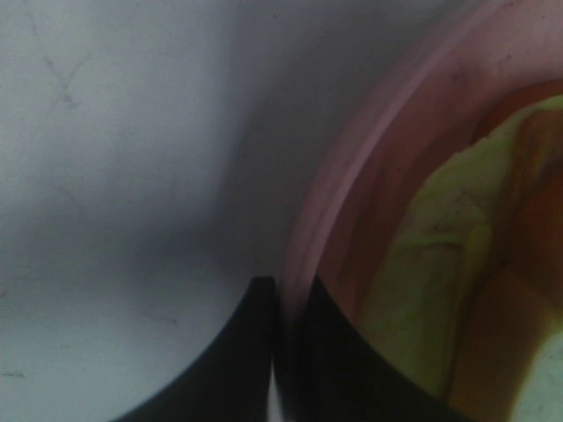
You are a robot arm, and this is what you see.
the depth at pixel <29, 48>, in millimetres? 106
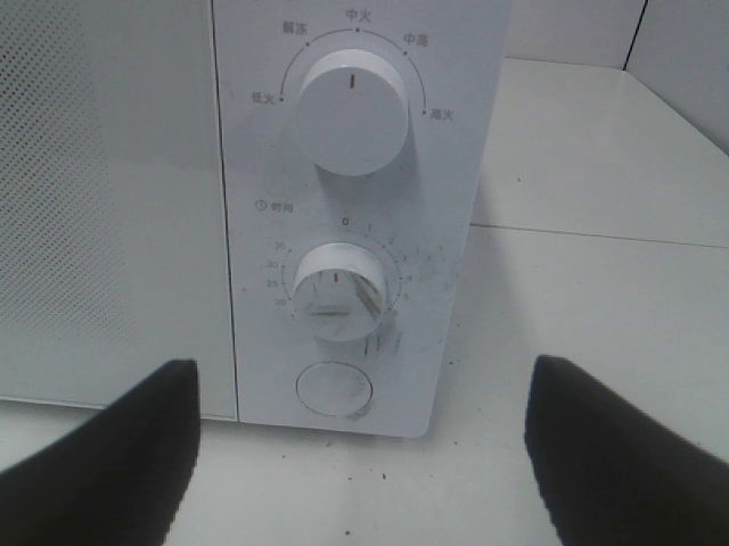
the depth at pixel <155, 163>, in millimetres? 211
